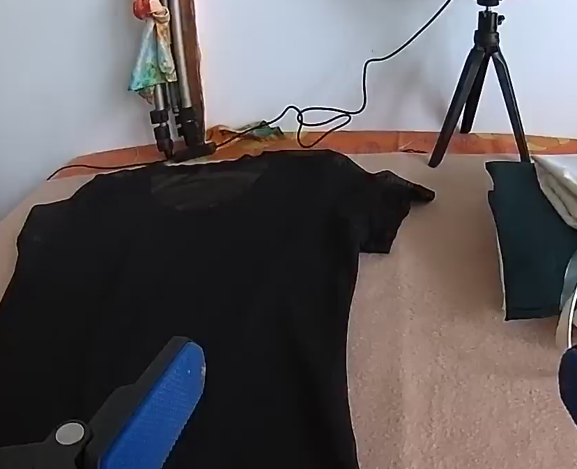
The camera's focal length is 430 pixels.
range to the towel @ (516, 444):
21 cm
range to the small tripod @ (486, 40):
43 cm
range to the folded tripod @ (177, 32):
54 cm
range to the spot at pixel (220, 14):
57 cm
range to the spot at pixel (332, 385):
27 cm
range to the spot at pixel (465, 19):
50 cm
